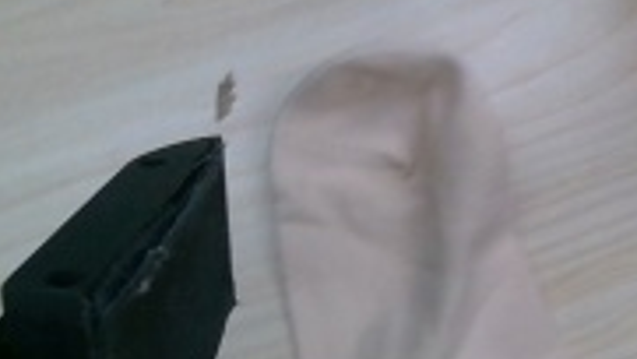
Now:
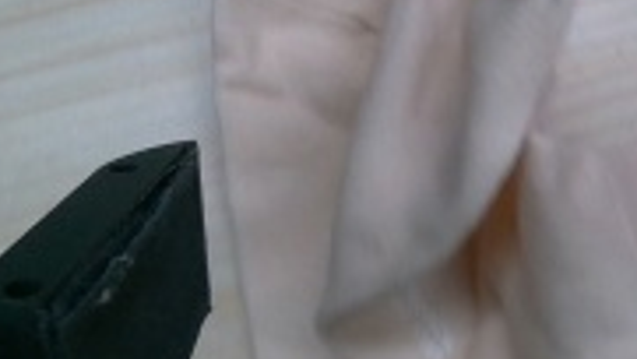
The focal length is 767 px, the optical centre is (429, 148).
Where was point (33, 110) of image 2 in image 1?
hidden
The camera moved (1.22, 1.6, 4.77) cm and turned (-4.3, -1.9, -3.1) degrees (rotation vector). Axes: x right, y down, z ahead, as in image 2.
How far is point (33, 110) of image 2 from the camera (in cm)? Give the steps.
In image 1: hidden, so can't triangulate
Depth by eye ≈ 18.7 cm
